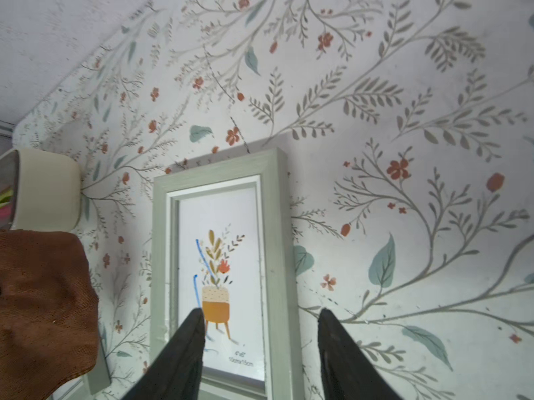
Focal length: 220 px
gripper advance to level with the cream box at pixel (44, 191) ... 20.9 cm
L/R of the brown cloth at pixel (23, 312) w.r.t. gripper ... Left
the cream box at pixel (44, 191) sideways correction ... 29.7 cm left
